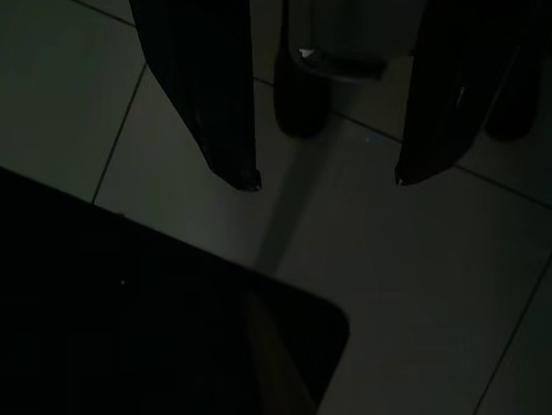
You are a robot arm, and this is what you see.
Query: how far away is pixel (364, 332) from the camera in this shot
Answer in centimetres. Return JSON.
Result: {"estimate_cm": 66.2}
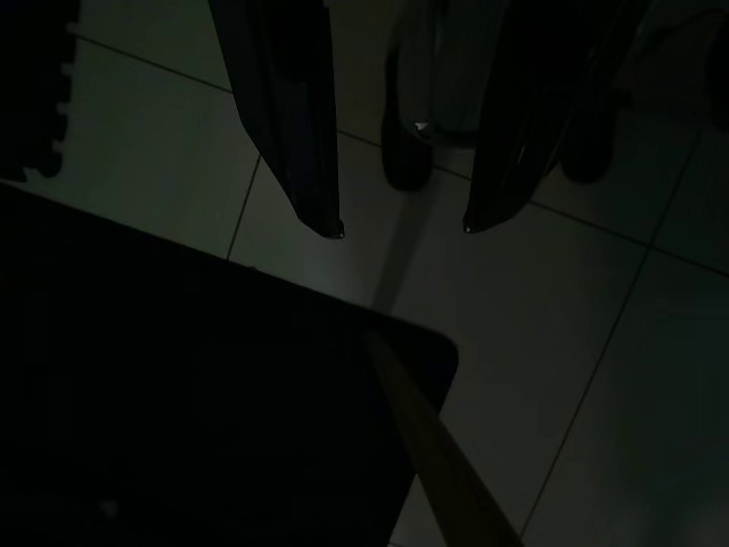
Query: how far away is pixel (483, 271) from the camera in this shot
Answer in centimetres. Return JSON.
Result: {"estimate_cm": 65.9}
